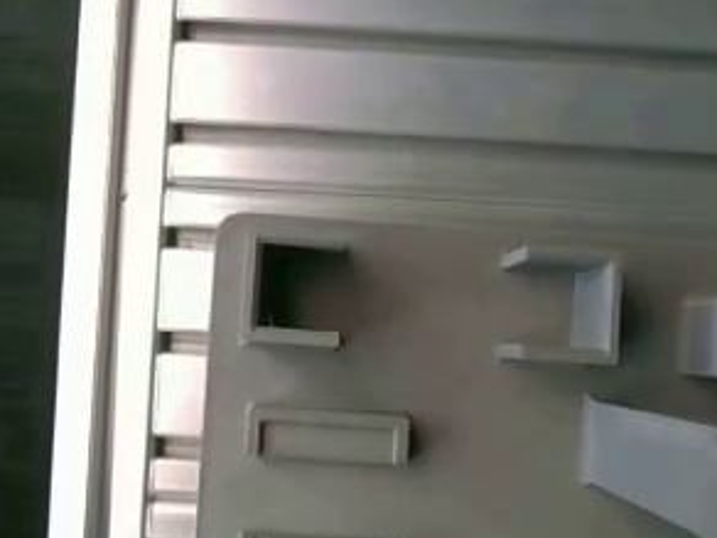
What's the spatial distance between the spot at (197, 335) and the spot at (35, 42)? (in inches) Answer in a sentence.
The vector from the spot at (197, 335) to the spot at (35, 42) has a length of 38.3 inches.
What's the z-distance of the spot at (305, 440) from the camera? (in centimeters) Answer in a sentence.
From where the picture was taken, the spot at (305, 440) is about 35.2 centimeters away.
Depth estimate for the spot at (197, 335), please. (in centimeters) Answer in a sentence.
The spot at (197, 335) is at a depth of 37.2 centimeters.
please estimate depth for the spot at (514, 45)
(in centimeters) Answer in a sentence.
The spot at (514, 45) appears at a camera distance of 38.5 centimeters.
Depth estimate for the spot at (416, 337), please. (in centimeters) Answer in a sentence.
The spot at (416, 337) lies at roughly 36.6 centimeters from the camera.
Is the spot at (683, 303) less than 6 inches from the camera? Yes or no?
no
